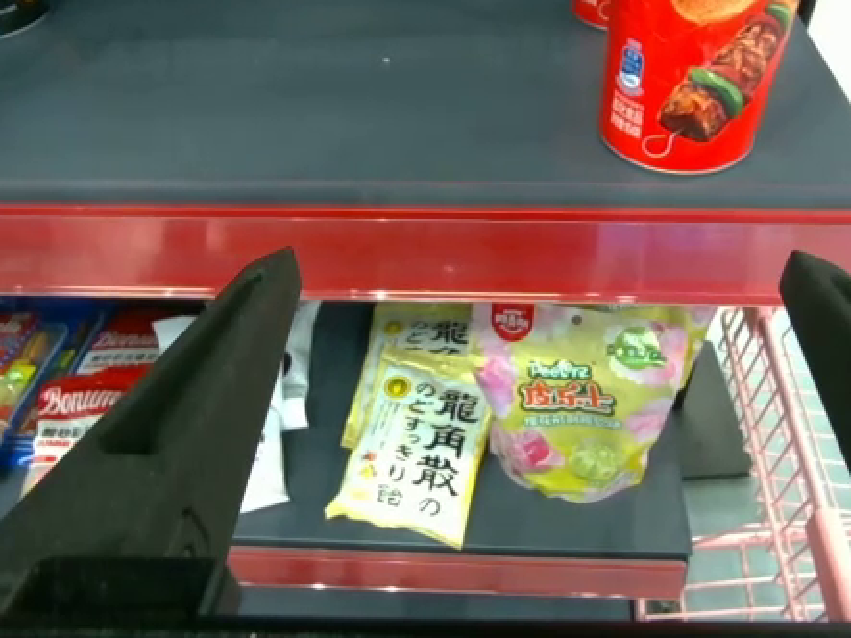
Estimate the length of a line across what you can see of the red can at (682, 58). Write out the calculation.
Real span: about 6.1 cm
Edges: (605, 57), (779, 61)
Span in the image = sqrt((779 - 605)^2 + (61 - 57)^2) = 174 px
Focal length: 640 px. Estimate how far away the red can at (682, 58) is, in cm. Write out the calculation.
Distance from the camera = focal length * real span / span in the image = 640 * 6.1 / 174 = 22.4 cm
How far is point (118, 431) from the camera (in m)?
0.078
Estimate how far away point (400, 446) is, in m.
0.608
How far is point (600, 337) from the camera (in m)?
0.494
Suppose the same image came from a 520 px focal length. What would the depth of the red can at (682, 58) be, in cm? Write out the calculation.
Distance from the camera = focal length * real span / span in the image = 520 * 6.1 / 174 = 18.2 cm
